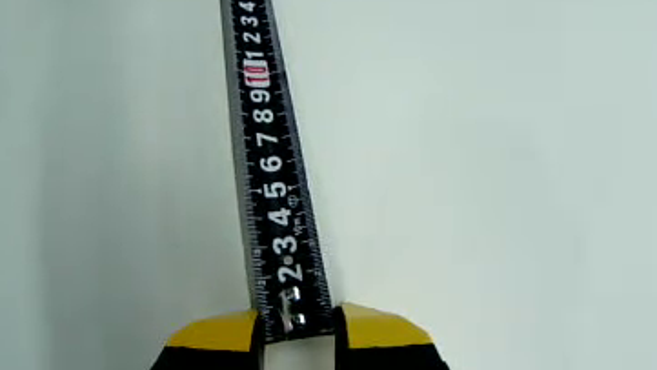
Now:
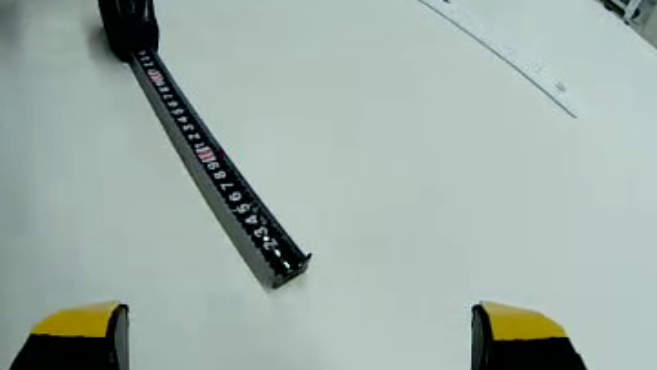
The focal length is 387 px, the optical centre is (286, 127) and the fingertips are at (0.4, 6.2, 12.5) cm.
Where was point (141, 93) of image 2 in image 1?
out of view
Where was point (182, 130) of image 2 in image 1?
[239, 23]
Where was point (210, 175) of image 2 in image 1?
[245, 111]
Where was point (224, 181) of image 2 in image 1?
[266, 128]
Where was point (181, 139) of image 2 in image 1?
[231, 36]
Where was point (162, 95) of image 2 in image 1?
out of view
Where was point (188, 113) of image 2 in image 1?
out of view
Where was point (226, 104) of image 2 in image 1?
out of view
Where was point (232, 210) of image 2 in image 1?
[251, 165]
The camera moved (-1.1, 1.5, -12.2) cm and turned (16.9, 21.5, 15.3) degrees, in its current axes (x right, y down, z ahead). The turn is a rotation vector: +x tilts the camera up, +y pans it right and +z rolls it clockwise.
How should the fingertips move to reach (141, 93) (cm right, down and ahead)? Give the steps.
In image 1: out of view, so can't triangulate
Depth by eye ≈ 31.3 cm
Right of the camera ≈ -12.5 cm
Down from the camera ≈ -2.9 cm
From the fingertips = (right, down, depth) - fingertips = (-12.5, -2.9, 31.3) - (0.4, 6.2, 12.5) = (-12.9, -9.1, 18.8) cm
Would closing now pinch that exact spot? no
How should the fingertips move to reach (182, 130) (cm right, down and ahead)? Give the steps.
In image 1: (239, 23)
Lens distortion: small
Corrected for the turn = (239, 23) rotated by (-16.9, -21.5, -15.3) degrees = (67, 172)
Parallax in x = 67 - 182 = -115 px
Pixels from centre = 67 - 286 = -219 px
Depth = (focal length · move right - pixels from centre · move ahead) / parallax = (387 · (-1.1) - (-219) · (-12.2)) / (-115) = (-425.7 - 2671.8) / (-115) = -3097.5 / (-115) = 26.9 cm
Right of the camera ≈ -7.5 cm
Down from the camera ≈ 0.2 cm
From the fingertips = (right, down, depth) - fingertips = (-7.5, 0.2, 26.9) - (0.4, 6.2, 12.5) = (-7.9, -6.0, 14.4) cm
Would closing now pinch that exact spot? no
